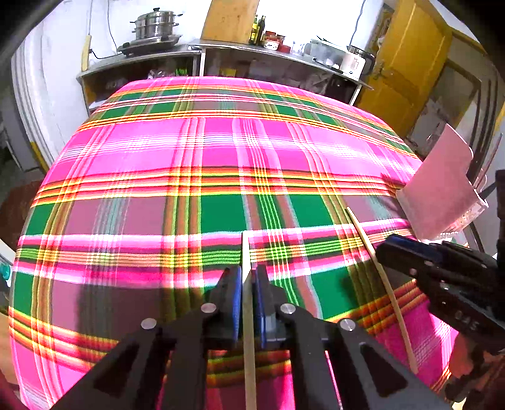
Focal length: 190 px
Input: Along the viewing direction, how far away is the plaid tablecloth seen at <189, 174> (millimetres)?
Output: 167 millimeters
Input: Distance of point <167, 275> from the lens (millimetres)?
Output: 117 millimeters
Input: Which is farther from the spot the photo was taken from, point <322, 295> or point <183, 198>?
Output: Point <183, 198>
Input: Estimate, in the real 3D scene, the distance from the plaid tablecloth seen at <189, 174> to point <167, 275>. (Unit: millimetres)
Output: 93 millimeters
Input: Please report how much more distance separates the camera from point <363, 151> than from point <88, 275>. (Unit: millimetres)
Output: 167 millimeters
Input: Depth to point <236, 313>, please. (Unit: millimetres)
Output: 79 millimeters
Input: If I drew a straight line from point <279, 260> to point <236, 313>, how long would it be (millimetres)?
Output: 68 millimeters
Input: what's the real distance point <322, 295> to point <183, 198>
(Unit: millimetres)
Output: 133 millimeters
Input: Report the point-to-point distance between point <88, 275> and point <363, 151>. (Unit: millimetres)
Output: 381 millimeters
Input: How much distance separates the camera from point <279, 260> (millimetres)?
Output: 140 millimeters
